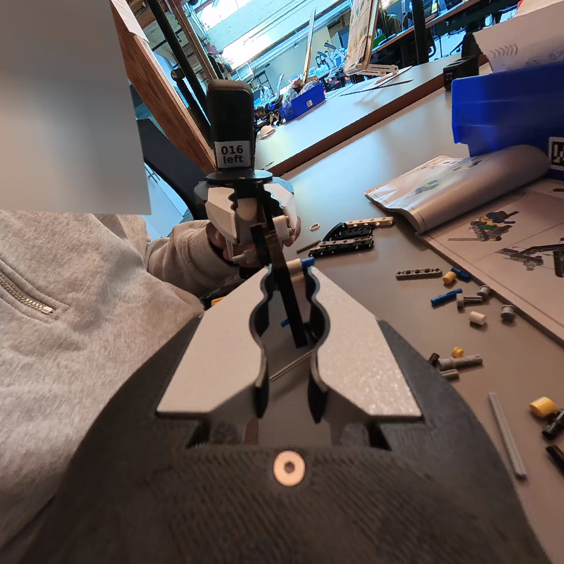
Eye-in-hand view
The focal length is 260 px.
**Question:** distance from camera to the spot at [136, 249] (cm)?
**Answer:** 34.0 cm.

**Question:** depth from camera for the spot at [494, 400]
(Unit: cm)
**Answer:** 13.3 cm.

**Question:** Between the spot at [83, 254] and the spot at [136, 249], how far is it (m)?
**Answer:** 0.087 m.

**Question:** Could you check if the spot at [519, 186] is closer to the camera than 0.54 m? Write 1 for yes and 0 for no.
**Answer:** 1

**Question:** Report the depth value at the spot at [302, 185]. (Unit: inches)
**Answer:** 24.9 in.

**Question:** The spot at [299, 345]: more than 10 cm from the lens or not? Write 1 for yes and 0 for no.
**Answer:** 1

